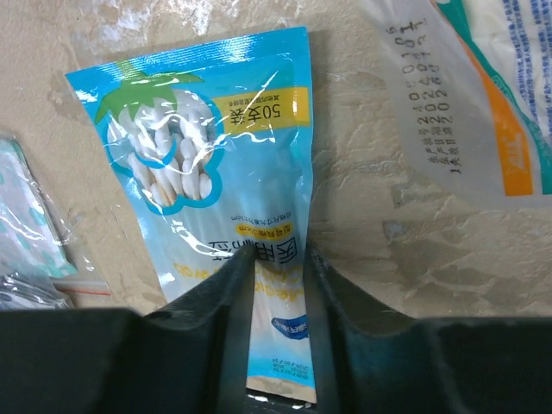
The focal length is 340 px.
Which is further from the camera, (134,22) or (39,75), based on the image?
(39,75)

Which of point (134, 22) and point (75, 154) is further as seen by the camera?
point (75, 154)

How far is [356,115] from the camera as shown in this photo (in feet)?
0.385

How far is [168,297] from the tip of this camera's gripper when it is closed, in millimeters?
71

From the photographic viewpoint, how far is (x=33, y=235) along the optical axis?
20.5cm

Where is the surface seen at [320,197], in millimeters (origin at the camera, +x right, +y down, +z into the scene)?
(15, -6, 137)

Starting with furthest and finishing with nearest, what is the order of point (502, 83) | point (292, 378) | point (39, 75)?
1. point (292, 378)
2. point (39, 75)
3. point (502, 83)

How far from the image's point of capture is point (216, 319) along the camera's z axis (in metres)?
0.070

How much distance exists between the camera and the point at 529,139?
3.86 inches

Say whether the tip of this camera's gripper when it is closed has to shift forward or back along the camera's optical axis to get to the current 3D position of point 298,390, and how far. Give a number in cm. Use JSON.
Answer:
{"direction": "forward", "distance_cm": 4.9}

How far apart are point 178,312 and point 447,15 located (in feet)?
0.344

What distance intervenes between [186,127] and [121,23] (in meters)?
0.051

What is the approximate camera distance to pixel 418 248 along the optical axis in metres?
0.133

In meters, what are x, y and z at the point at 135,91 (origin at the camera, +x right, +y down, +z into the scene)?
(-0.054, -0.044, 0.123)

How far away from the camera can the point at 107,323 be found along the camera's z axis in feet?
0.109

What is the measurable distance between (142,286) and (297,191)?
127 millimetres

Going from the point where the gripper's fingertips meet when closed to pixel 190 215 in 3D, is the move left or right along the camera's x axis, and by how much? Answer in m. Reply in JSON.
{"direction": "left", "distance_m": 0.037}

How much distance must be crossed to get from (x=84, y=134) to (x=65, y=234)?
0.073 meters

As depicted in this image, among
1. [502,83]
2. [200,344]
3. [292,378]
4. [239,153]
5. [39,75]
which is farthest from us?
[292,378]

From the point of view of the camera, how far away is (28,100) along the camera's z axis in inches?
6.41

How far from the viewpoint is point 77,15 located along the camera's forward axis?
0.134 meters

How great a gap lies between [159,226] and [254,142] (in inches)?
2.52

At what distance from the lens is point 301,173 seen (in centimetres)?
12.4

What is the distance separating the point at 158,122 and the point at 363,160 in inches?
3.05

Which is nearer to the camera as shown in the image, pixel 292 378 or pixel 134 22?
pixel 134 22

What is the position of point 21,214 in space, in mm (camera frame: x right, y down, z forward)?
(-155, 1, 199)

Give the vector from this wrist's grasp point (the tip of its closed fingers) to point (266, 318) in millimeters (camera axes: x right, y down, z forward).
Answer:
(-6, 34, 16)
